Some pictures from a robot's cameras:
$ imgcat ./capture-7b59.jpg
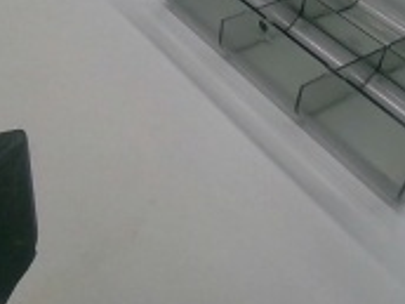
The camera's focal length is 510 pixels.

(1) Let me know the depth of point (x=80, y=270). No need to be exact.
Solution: 0.19 m
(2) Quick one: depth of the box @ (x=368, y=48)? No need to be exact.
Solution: 0.27 m
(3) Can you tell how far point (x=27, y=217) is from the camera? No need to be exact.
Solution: 0.09 m
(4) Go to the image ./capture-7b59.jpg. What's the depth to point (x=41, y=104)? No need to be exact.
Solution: 0.24 m
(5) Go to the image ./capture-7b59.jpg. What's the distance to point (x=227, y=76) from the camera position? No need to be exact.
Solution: 0.27 m
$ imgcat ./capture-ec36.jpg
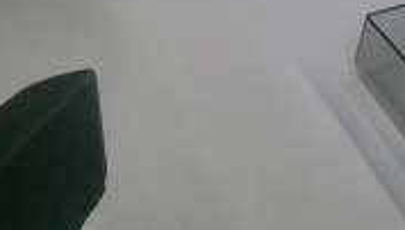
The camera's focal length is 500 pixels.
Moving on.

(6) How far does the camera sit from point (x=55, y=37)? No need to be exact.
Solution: 0.29 m
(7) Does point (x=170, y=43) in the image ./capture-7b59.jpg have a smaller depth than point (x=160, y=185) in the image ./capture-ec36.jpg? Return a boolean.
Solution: false
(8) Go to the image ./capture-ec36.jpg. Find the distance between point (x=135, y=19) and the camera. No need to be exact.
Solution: 0.30 m
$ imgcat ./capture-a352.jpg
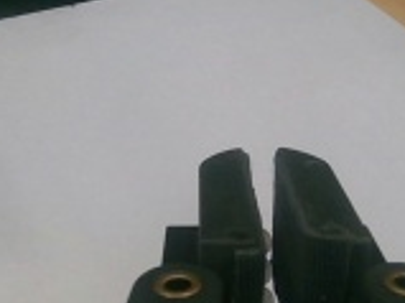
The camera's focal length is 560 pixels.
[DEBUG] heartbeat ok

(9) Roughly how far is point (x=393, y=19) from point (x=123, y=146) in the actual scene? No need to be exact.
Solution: 0.29 m
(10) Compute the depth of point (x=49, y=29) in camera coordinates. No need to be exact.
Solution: 0.46 m
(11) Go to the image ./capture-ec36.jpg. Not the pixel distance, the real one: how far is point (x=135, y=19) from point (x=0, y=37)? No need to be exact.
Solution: 0.07 m
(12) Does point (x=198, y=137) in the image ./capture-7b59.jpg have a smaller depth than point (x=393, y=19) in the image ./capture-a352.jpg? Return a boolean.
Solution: true
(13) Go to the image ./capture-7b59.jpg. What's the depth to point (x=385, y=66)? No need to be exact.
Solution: 0.27 m
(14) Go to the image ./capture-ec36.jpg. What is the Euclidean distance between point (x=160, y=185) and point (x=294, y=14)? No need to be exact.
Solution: 0.14 m
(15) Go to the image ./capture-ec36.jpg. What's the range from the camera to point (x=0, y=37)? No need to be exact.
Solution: 0.29 m
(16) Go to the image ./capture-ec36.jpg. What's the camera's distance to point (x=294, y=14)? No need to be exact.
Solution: 0.30 m
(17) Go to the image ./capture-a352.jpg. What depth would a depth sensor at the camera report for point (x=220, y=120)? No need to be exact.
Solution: 0.39 m
